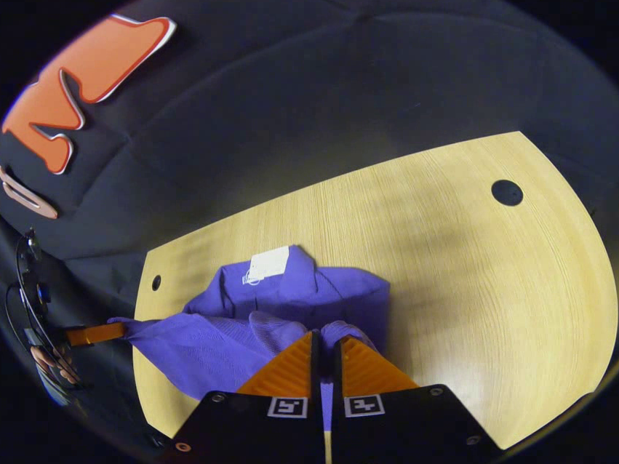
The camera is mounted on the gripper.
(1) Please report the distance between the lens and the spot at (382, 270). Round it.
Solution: roughly 31 cm
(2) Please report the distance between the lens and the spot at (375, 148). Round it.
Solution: roughly 36 cm
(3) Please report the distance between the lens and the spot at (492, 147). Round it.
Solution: roughly 32 cm
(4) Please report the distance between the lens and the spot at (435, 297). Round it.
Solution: roughly 25 cm
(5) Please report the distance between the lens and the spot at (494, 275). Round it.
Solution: roughly 23 cm
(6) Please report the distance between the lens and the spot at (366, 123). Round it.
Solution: roughly 29 cm
